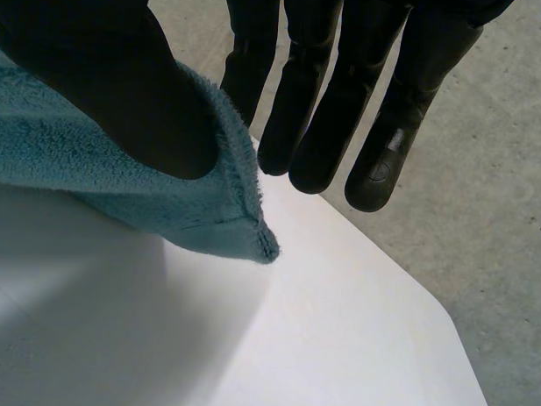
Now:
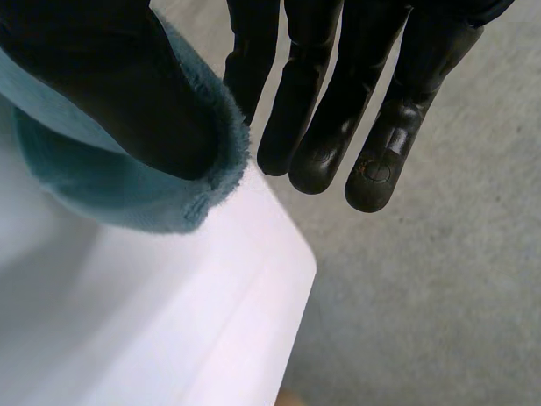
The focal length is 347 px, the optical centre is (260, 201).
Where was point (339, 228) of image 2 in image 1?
[463, 259]
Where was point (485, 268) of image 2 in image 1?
out of view
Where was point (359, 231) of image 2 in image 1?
[491, 256]
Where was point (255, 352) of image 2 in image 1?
out of view
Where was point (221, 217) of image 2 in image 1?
[347, 279]
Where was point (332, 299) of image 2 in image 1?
[477, 353]
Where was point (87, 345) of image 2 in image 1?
out of view
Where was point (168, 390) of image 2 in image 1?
out of view
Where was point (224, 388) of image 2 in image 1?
out of view
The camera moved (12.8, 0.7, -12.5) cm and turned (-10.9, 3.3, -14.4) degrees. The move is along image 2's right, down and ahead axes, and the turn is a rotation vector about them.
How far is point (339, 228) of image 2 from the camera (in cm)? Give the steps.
Same point in image 1: (463, 259)
Lens distortion: small
Corrected for the turn = (463, 259) rotated by (10.9, -3.3, 14.4) degrees = (421, 236)
Disparity in x = 421 - 339 = 82 px
Pixels from centre = 421 - 260 = 161 px
Depth = (focal length * move right - pixels from centre * move ahead) / disparity = (347 * 12.8 - 161 * (-12.5)) / 82 = (4441.6 - (-2012.5)) / 82 = 6454.1 / 82 = 78.7 cm
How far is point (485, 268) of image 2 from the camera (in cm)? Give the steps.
Same point in image 1: out of view, so can't triangulate
Estimated depth: about 70.5 cm
